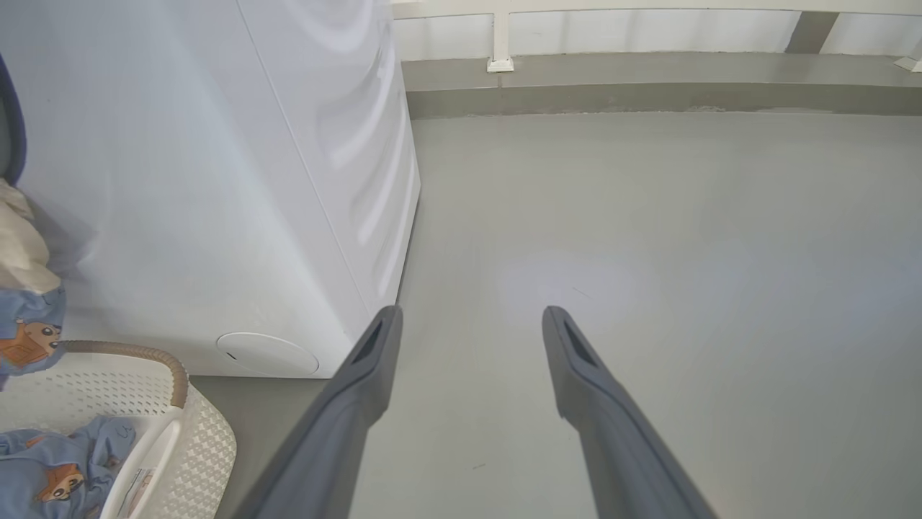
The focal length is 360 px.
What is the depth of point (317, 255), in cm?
27.6
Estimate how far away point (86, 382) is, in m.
0.382
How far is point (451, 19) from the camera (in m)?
0.925
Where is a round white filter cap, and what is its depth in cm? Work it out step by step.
Pixel: (267, 353)
Edge pixels: (216, 343), (317, 368)
Span in the image = sqrt((317 - 216)^2 + (368 - 343)^2) = 104 px
Physical span: about 10.5 cm
Distance from the camera = focal length * physical span / span in the image = 360 * 10.5 / 104 = 36.3 cm
